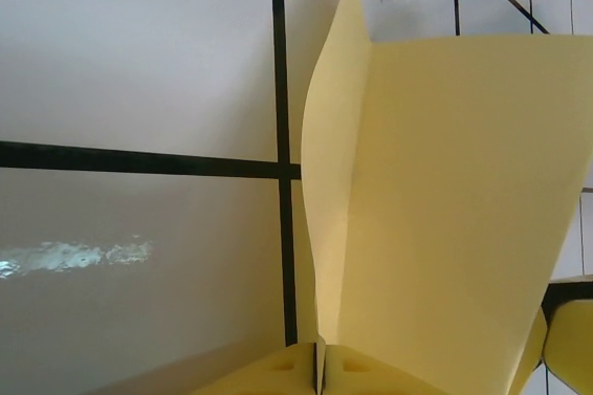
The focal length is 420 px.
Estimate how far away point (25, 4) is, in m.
0.07
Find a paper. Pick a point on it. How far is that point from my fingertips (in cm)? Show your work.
Where the fingertips would meet: pixel (319, 366), depth ≈ 9.4 cm
Paper: pixel (448, 147), depth ≈ 11.0 cm
Forward = object depth − fingertip depth = 11.0 − 9.4 = 1.6 cm
Right of the fingertips ≈ 3.5 cm
Down from the fingertips ≈ -5.2 cm
Straight-line distance = √(forward² + right² + down²) = √(1.6² + 3.5² + (-5.2)²) = 6.5 cm
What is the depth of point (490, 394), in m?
0.11
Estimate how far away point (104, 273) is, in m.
0.07
